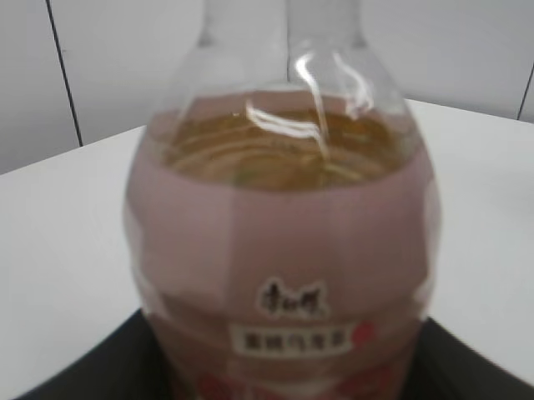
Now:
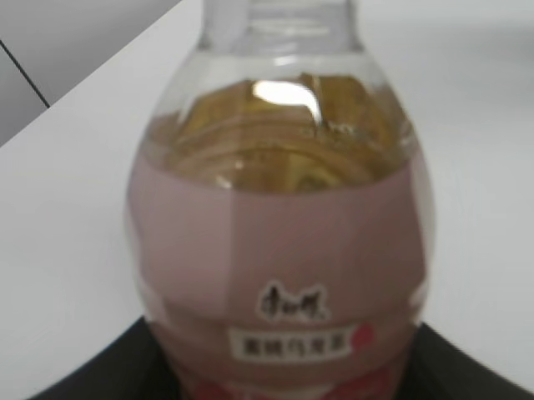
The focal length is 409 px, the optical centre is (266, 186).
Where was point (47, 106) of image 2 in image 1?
[80, 145]
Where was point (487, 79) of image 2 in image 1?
[522, 234]
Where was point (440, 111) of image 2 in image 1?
[472, 251]
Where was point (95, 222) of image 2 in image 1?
[89, 261]
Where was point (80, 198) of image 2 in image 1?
[82, 234]
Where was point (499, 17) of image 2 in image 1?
out of view
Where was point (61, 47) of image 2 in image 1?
[115, 98]
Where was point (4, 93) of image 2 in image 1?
[46, 121]
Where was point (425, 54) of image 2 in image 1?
[460, 195]
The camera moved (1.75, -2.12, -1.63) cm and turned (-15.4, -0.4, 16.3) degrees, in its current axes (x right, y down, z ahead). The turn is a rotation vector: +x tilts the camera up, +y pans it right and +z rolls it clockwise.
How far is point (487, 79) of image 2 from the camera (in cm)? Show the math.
Match in image 1: (522, 234)
Lens distortion: small
Corrected for the turn = (522, 234) rotated by (15.4, 0.4, -16.3) degrees = (521, 48)
Parallax in x = 521 − 487 = 34 px
Pixels from centre = 521 − 266 = 255 px
Depth = (focal length × move right − pixels from centre × move ahead) ÷ parallax = (409 × 1.75 − 255 × (-1.63)) ÷ 34 = (715.75 − (-415.65)) ÷ 34 = 1131.4 ÷ 34 = 33.3 cm
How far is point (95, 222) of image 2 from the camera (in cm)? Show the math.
Match in image 1: (89, 261)
Lens distortion: small
Corrected for the turn = (89, 261) rotated by (15.4, 0.4, -16.3) degrees = (109, 196)
Parallax in y = 196 − 222 = -26 px
Pixels from centre = 196 − 186 = 10 px
Depth = (focal length × move down − pixels from centre × move ahead) ÷ parallax = (409 × (-2.12) − 10 × (-1.63)) ÷ (-26) = (-867.08 − (-16.3)) ÷ (-26) = -850.78 ÷ (-26) = 32.7 cm
